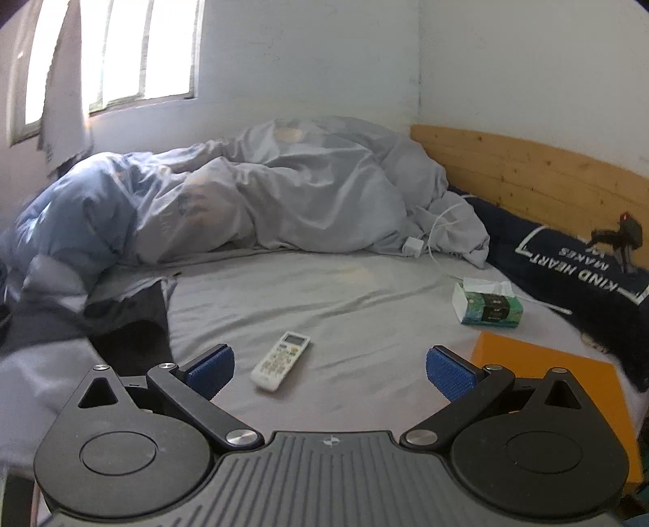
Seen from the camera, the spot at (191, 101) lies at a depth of 87.0 centimeters.
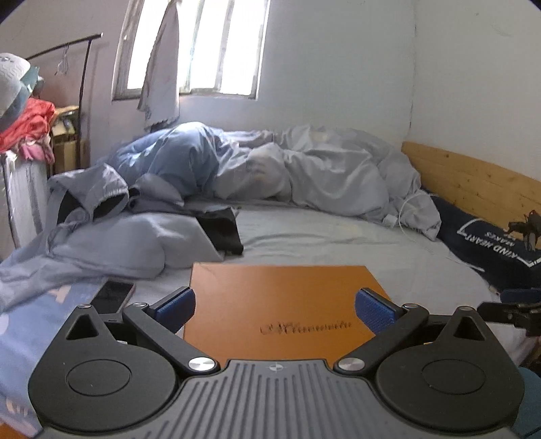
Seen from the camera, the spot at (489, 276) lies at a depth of 55.7 centimeters.
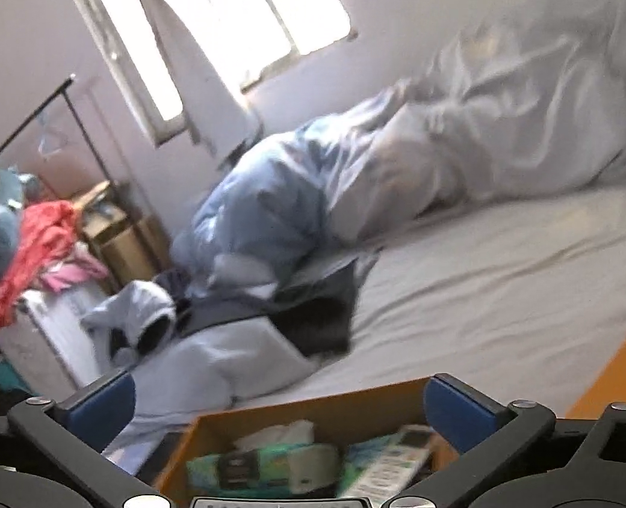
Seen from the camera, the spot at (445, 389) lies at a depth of 11.5 centimeters.
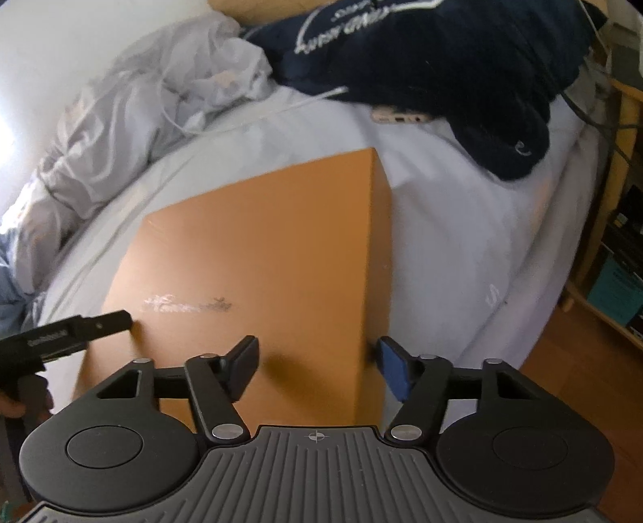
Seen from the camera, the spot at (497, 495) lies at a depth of 3.4 centimeters.
